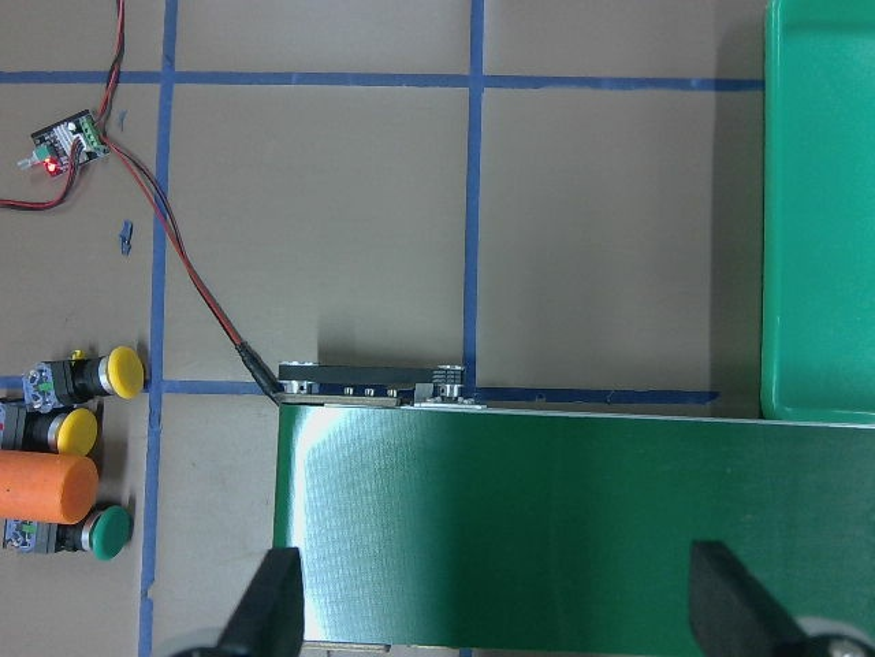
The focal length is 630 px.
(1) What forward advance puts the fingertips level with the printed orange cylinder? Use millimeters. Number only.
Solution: 251
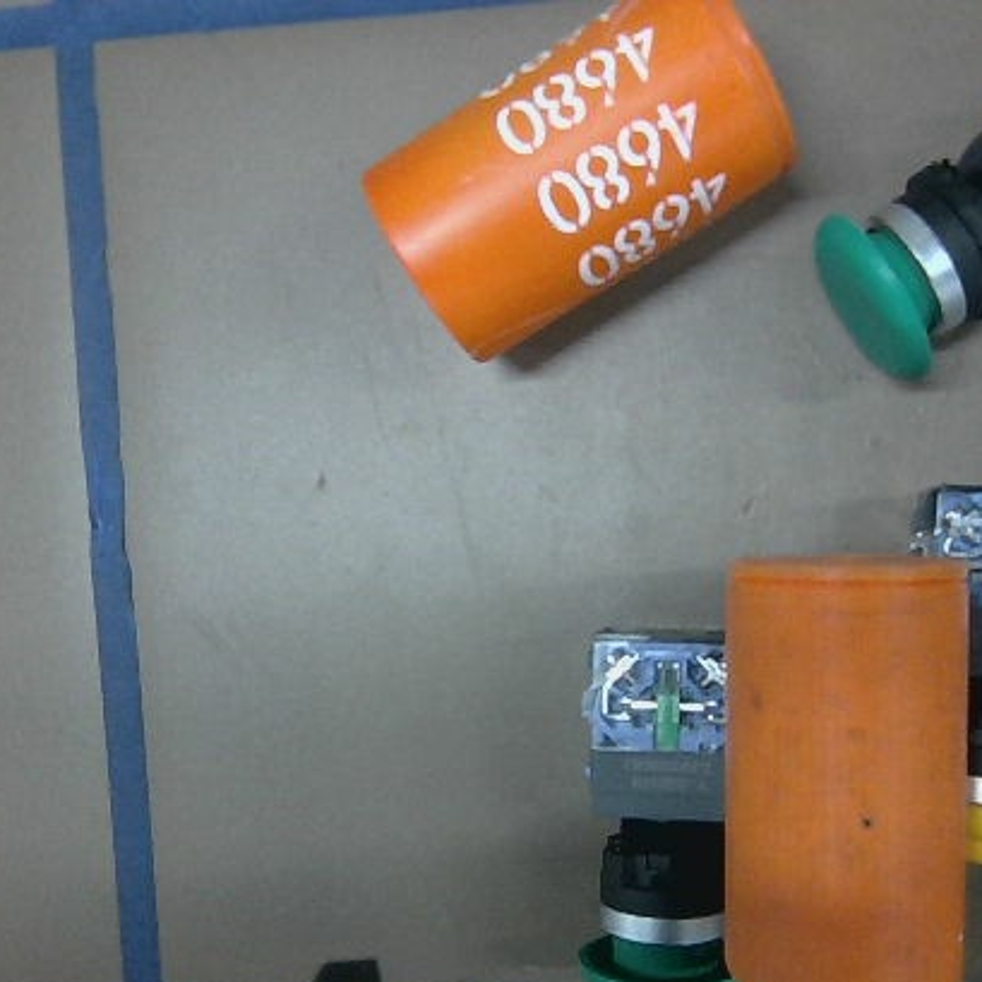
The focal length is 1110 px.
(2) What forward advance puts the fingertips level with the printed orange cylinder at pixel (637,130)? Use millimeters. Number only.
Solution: 69
